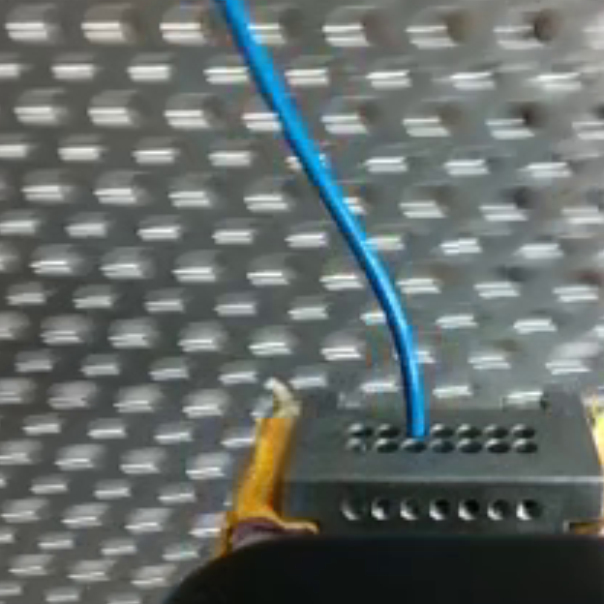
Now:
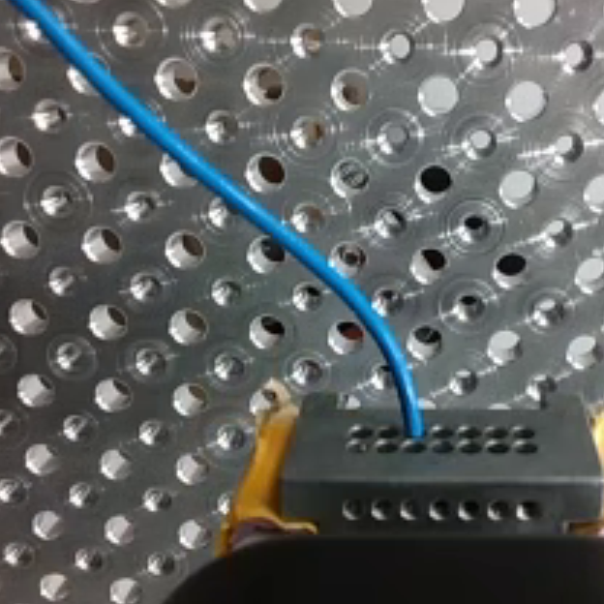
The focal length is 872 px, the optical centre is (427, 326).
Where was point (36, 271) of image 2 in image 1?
[434, 153]
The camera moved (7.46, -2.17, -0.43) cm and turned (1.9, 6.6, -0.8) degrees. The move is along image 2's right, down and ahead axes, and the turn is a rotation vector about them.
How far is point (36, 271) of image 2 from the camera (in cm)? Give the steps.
Same point in image 1: (434, 153)
Lens distortion: small
Without the rotation = (434, 153) rotated by (-1.9, -6.6, 0.8) degrees = (336, 181)
Disparity in x = 336 - 36 = 300 px
Pixels from centre = 336 - 427 = -91 px
Depth = (focal length * move right - pixels from centre * move ahead) / disparity = (872 * 7.46 - (-91) * (-0.43)) / 300 = (6505.12 - 39.13) / 300 = 6465.99 / 300 = 21.6 cm
